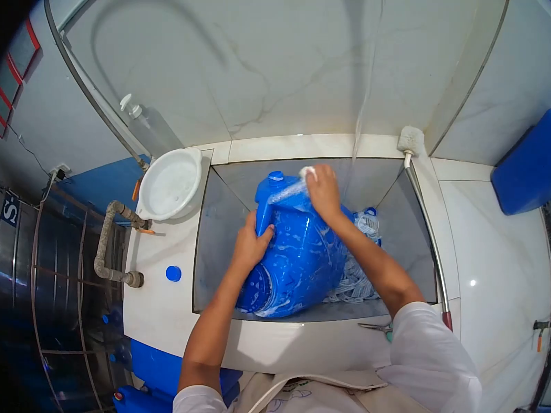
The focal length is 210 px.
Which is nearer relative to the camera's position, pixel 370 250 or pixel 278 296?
pixel 370 250

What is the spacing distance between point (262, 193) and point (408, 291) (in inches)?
13.92

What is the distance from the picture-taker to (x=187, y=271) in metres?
0.49

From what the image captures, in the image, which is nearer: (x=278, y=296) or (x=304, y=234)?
(x=278, y=296)

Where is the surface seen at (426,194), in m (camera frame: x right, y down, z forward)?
(0.397, -0.031, 0.459)

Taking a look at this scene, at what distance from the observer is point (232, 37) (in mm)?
322

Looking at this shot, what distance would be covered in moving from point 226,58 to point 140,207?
1.412ft

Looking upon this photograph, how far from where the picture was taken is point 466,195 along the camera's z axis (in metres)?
0.42

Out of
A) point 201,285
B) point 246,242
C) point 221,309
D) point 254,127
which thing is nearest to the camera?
point 221,309

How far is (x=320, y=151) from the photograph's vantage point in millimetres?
558

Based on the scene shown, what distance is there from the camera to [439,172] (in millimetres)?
476

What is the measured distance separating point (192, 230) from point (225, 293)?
0.24m

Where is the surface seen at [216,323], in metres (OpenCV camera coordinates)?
(-0.105, 0.196, 0.311)

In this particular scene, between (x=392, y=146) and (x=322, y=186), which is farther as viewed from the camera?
(x=392, y=146)

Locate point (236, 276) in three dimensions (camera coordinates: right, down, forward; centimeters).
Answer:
(-7.2, 12.7, 37.0)

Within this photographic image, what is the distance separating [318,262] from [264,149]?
344 millimetres

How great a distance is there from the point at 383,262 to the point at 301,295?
0.681 ft

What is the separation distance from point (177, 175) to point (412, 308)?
595mm

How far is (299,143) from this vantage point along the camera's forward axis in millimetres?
582

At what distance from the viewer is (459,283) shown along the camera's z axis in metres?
0.35

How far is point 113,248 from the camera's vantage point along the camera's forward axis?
59.57 inches

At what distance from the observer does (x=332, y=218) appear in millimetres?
405

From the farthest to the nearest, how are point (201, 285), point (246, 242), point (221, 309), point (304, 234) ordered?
point (201, 285)
point (304, 234)
point (246, 242)
point (221, 309)
